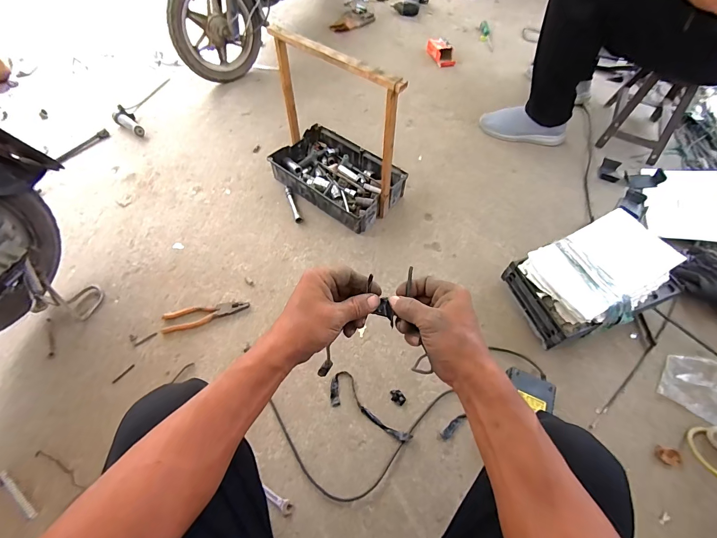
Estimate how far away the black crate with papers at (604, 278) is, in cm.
75.1
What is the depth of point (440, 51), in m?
1.334
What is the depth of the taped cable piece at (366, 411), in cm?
68.6
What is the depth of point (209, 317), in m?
0.773
